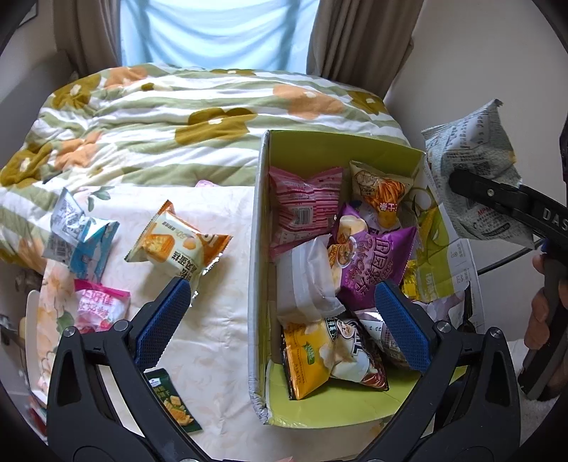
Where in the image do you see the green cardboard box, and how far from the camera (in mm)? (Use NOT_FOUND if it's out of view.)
[259, 270], 171 mm
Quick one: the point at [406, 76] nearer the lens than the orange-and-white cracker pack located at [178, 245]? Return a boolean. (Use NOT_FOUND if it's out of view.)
False
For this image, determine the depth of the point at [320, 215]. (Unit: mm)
270 mm
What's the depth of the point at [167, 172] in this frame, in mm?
559 mm
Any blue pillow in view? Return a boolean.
False
